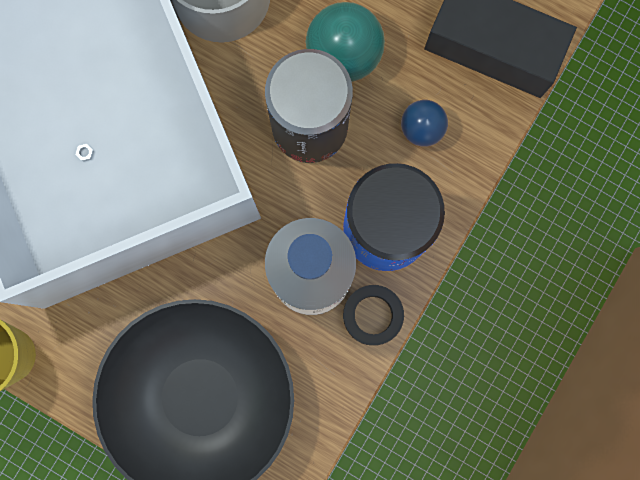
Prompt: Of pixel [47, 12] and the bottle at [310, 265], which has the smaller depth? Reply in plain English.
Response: The bottle at [310, 265], by the look of it.

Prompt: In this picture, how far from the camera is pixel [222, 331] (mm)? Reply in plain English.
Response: It's about 827 mm away.

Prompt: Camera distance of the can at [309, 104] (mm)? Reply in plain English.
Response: About 739 mm.

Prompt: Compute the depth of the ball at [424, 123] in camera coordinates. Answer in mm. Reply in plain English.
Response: Roughly 822 mm from the viewpoint.

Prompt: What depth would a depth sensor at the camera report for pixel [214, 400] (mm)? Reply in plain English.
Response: It's about 831 mm away.

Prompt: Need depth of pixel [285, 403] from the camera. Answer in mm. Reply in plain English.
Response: Roughly 803 mm from the viewpoint.

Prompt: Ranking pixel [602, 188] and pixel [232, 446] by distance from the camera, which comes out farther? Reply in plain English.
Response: pixel [602, 188]

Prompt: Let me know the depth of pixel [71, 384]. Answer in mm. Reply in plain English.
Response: 837 mm, roughly.

